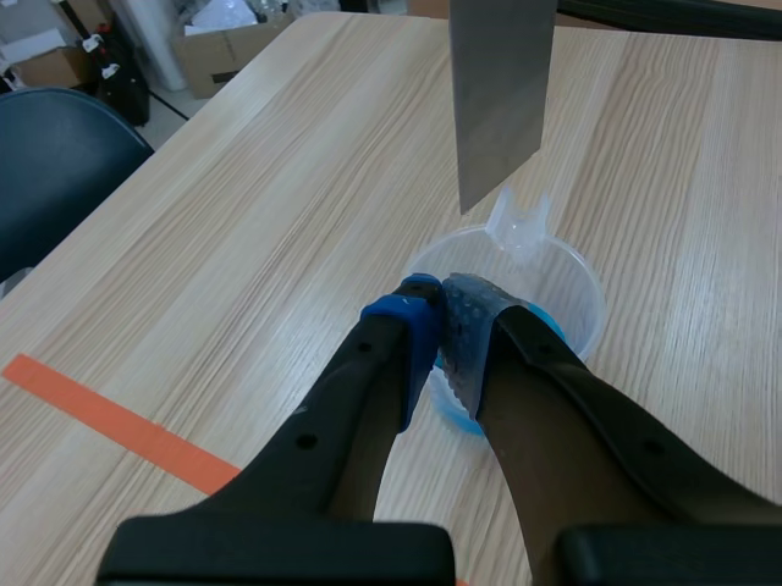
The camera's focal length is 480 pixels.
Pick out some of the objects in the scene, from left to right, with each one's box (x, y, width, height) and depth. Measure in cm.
dark blue chair: [0, 88, 154, 194]; 46.3 cm
orange tape strip: [2, 354, 237, 140]; 27.7 cm
cardboard box: [15, 48, 82, 40]; 166.8 cm
cardboard box: [172, 15, 120, 83]; 174.2 cm
clear plastic cup: [407, 188, 199, 245]; 24.2 cm

